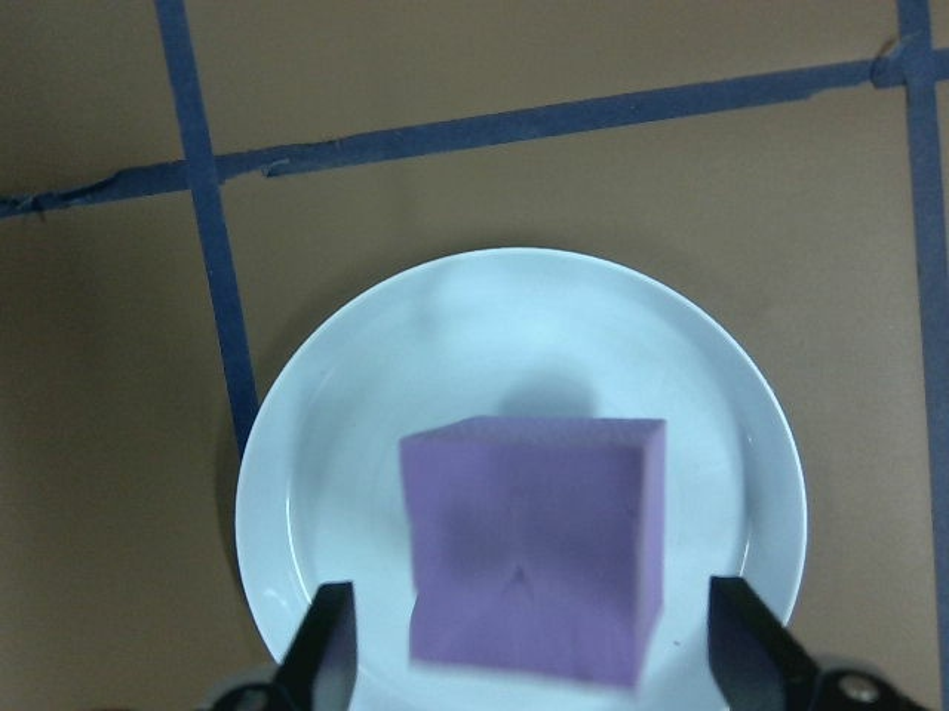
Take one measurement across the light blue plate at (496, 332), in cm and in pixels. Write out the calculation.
Physical size ≈ 18.8 cm
Edge pixels: (240, 479), (802, 479)
Size in the image = 802 − 240 = 562 px
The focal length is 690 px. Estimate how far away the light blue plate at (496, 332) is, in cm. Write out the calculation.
Distance from the camera = focal length × physical size / size in the image = 690 × 18.8 / 562 = 23.1 cm
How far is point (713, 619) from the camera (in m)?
0.147
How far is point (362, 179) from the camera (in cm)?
23.4
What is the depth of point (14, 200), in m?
0.238
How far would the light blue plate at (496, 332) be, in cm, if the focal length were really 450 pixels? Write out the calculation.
Distance from the camera = focal length × physical size / size in the image = 450 × 18.8 / 562 = 15.1 cm
